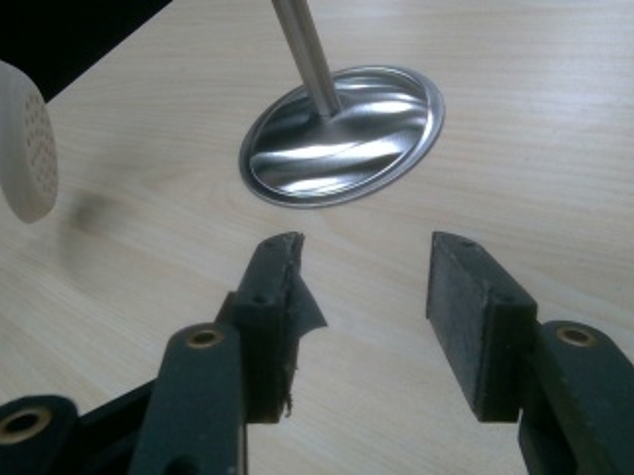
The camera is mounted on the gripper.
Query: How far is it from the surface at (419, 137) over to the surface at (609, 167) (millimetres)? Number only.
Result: 102
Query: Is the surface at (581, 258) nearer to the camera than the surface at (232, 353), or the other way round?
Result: surface at (232, 353)
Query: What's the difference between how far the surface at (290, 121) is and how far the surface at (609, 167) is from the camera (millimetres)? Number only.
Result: 90
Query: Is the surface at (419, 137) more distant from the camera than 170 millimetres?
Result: Yes.
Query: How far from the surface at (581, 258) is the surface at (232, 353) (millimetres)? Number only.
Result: 183
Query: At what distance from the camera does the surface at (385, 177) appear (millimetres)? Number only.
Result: 255
